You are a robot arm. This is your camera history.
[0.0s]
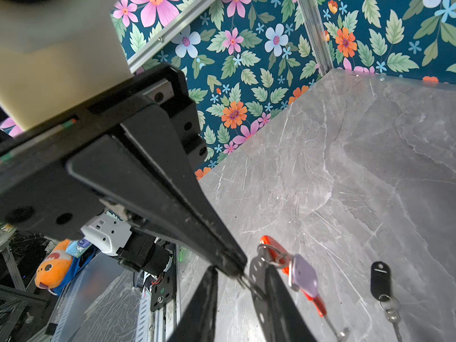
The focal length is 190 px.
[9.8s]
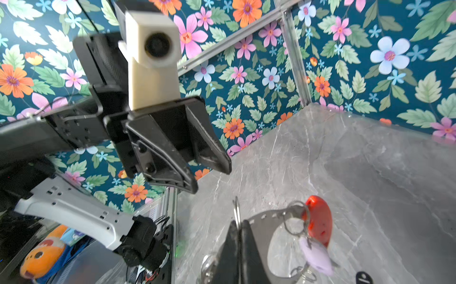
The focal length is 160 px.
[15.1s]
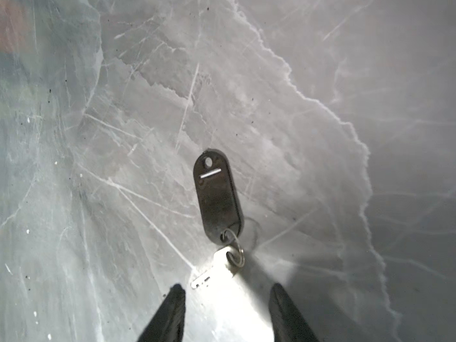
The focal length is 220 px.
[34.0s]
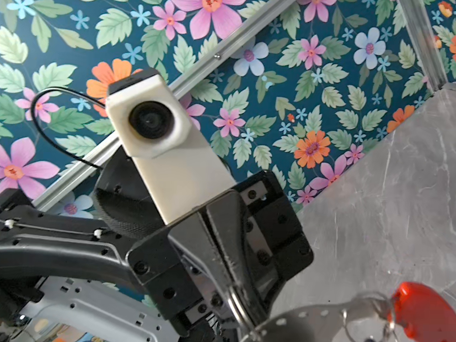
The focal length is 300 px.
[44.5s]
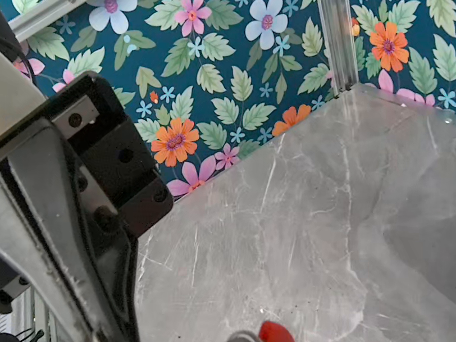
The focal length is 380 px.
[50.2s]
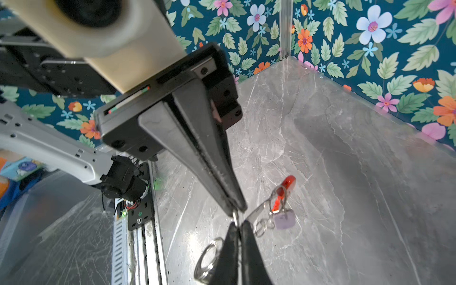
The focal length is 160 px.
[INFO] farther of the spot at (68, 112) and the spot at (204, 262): spot at (68, 112)
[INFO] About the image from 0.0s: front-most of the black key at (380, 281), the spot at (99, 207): spot at (99, 207)
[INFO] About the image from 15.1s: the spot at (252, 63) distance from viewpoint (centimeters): 11.7
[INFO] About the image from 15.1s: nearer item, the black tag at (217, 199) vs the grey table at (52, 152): black tag
